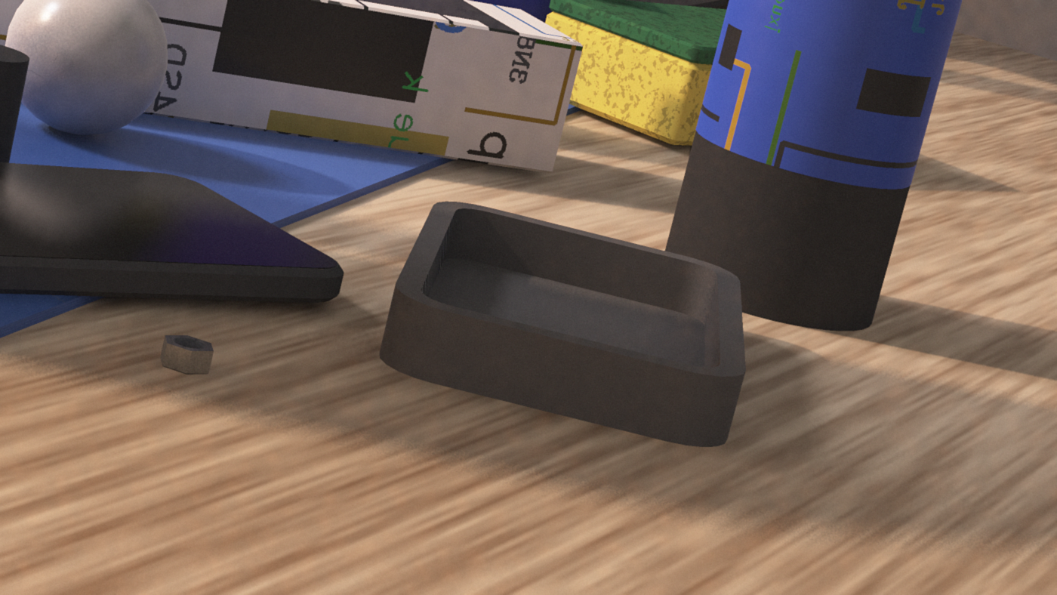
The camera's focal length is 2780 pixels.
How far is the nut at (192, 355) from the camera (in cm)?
54.5
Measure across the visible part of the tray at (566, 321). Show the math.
Real span ≈ 7.9 cm
Edge pixels: (397, 279), (745, 366)
Span in pixels = sqrt((745 - 397)^2 + (366 - 279)^2) = 359 px
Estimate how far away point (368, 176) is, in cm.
77.7
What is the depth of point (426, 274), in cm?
62.3
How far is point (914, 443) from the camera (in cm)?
64.7
